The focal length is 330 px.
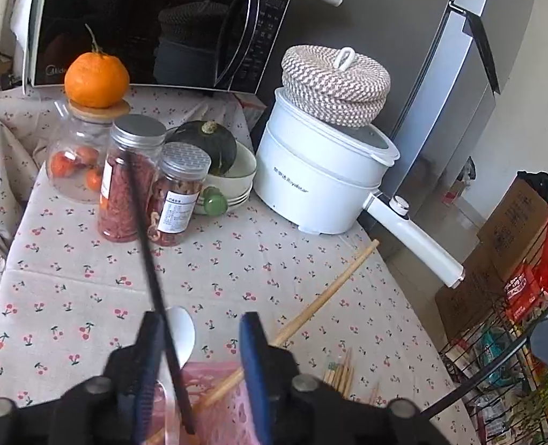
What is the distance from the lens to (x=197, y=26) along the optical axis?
0.480m

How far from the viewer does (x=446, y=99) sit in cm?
57.0

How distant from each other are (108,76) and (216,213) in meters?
0.215

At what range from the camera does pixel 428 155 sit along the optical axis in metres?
0.700

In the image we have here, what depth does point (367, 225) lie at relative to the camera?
2.460 ft

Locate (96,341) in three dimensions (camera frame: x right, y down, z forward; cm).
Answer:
(-16.0, 11.1, 25.8)

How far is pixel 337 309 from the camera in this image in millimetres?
444

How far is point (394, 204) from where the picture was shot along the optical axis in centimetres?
51.4

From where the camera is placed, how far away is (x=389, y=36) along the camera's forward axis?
60.6 centimetres

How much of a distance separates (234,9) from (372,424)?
611 mm

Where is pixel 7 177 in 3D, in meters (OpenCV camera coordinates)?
(-0.431, -0.083, 0.411)

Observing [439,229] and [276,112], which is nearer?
[276,112]

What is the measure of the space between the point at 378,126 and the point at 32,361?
72.5 centimetres

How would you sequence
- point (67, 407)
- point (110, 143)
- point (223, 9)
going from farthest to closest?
point (223, 9)
point (110, 143)
point (67, 407)

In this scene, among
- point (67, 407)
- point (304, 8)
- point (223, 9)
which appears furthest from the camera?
point (304, 8)

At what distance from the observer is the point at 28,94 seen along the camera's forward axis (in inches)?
15.11

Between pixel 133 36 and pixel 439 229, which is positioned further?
pixel 439 229

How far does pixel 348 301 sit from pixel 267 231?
6.39 inches

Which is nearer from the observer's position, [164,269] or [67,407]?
[67,407]

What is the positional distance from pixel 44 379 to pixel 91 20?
45.6cm

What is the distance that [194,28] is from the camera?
480 mm

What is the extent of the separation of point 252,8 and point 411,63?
1.106 feet

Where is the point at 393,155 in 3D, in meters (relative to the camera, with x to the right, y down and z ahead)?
(0.194, -0.106, 0.497)
